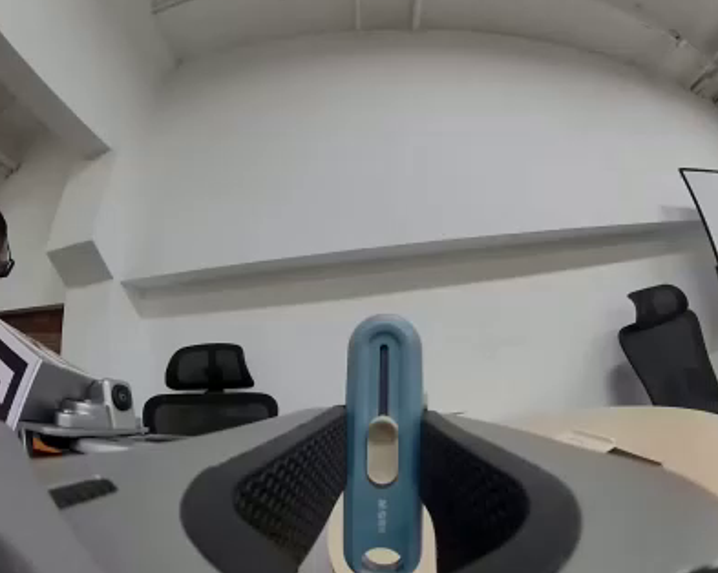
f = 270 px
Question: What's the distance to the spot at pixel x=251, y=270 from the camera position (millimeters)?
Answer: 1117 millimeters

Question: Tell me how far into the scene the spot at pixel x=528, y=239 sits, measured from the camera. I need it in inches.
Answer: 42.9 inches

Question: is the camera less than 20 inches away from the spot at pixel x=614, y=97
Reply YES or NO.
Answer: NO

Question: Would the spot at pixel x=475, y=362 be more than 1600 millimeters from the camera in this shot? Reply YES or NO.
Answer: NO

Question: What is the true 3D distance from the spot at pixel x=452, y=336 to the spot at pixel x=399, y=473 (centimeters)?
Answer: 105.5 centimeters

